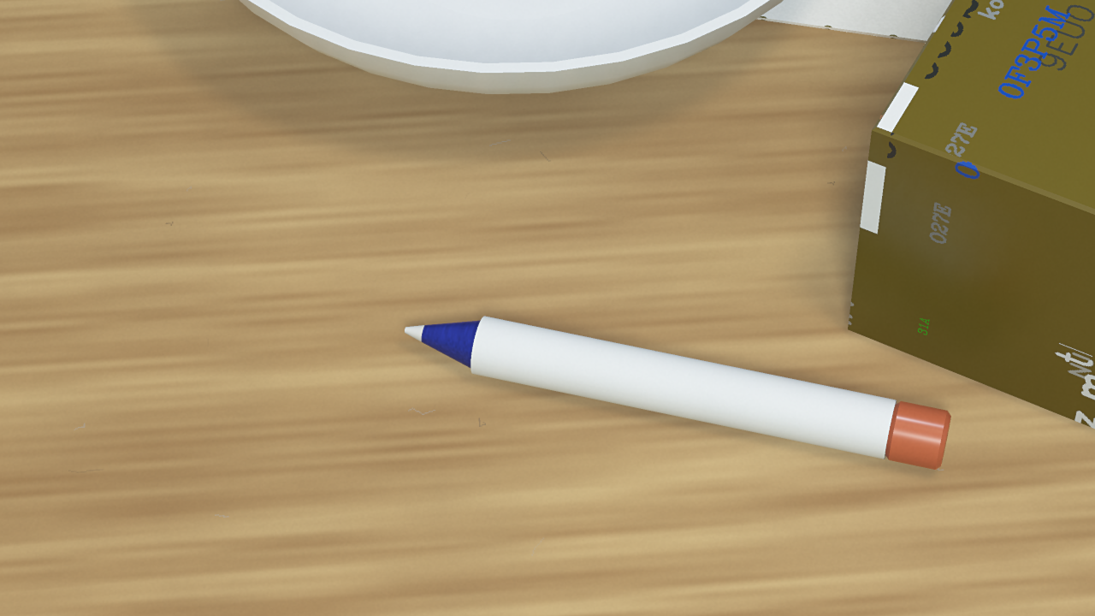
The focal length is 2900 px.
From where the picture was taken, the marker @ <695, 389> is about 0.651 m away.
Point <306, 180> sits 0.707 m from the camera.
From the marker @ <695, 389> to point <1025, 224> it is 0.084 m.
